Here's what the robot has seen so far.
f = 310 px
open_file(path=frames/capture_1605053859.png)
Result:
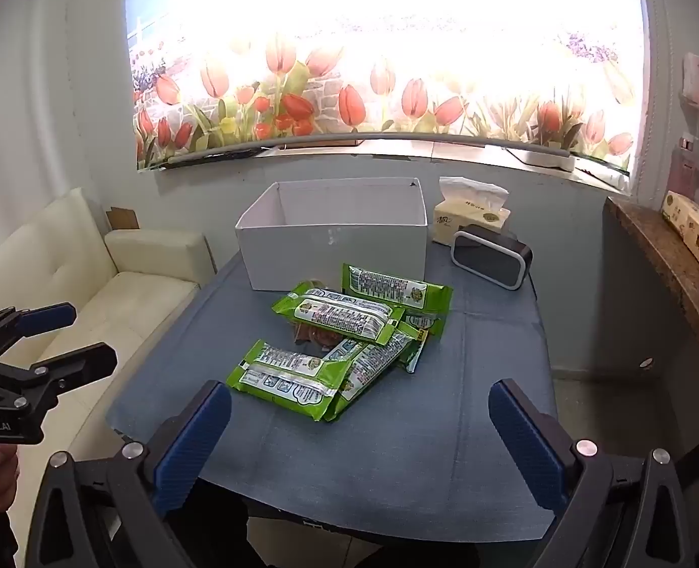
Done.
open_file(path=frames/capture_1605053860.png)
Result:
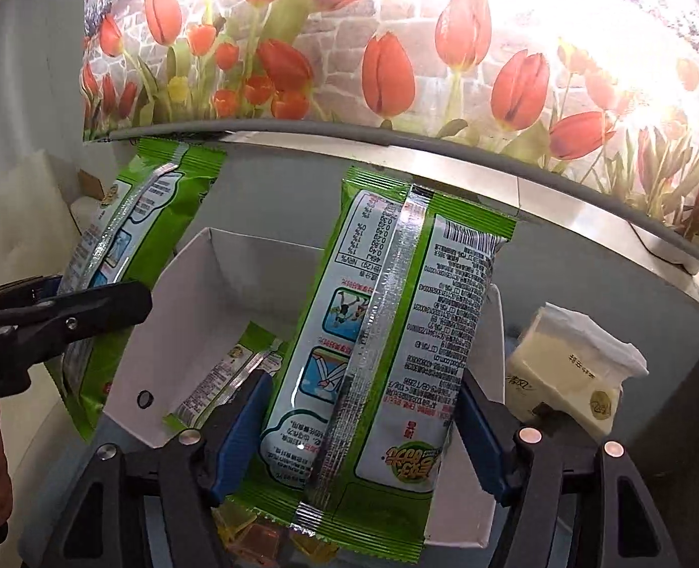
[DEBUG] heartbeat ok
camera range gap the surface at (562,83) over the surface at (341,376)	11.9 centimetres
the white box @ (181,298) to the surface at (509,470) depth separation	21.4 centimetres
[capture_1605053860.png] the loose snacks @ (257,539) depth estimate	17.4 centimetres
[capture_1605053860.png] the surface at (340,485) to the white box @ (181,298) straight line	25.5 centimetres
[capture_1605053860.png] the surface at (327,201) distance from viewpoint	45.4 centimetres
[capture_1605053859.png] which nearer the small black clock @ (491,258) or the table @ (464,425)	the table
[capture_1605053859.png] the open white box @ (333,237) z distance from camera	43.8 centimetres
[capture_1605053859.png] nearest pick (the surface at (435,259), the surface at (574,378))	the surface at (435,259)
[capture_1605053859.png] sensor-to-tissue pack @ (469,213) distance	53.0 centimetres
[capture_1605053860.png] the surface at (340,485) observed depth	8.3 centimetres
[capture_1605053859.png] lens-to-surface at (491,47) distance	47.0 centimetres
